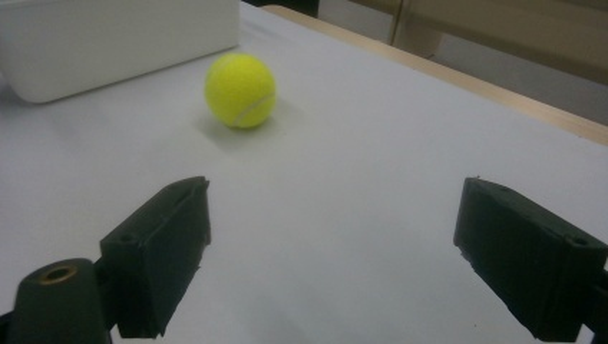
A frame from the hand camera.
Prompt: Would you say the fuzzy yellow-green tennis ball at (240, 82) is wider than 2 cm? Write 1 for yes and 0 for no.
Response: 1

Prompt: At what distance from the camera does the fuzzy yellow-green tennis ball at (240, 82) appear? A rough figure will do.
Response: Approximately 10 in.

